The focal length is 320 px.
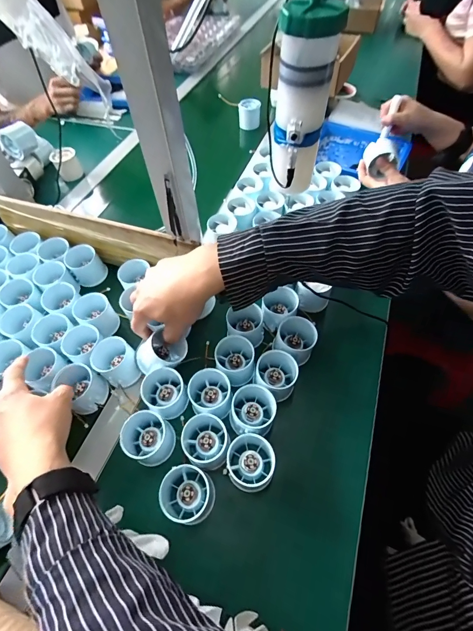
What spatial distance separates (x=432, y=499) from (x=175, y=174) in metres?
0.585

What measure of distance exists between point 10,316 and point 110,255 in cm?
17.7

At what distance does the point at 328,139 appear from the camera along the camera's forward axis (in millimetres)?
768

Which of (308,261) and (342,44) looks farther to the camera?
(342,44)

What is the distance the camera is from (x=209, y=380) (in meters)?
0.435

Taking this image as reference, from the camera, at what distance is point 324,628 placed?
334 mm

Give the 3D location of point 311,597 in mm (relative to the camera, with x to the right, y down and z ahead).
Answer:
(79, 298, 353)

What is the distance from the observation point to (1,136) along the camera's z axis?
2.108 feet

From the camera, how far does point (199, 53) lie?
105.8 cm

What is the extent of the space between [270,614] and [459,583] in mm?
252

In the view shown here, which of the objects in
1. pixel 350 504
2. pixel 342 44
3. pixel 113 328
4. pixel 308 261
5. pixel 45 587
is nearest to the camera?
pixel 45 587

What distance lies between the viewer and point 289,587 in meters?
0.357

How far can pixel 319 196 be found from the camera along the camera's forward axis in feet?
1.886

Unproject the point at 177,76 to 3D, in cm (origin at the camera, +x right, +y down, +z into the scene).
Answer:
(-21.2, -85.6, 108.0)

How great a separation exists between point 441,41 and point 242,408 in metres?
1.482

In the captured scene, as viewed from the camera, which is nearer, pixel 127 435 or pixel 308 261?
pixel 308 261

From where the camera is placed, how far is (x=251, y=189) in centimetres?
60.4

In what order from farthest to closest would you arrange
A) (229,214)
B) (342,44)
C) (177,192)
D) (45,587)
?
(342,44) → (229,214) → (177,192) → (45,587)

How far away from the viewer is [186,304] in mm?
347

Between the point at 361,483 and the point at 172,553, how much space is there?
0.829 ft

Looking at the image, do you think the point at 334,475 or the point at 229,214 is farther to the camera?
the point at 229,214

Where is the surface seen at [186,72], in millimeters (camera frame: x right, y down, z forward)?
(-171, -829, 1031)

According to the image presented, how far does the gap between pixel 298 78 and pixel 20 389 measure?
1.437 feet
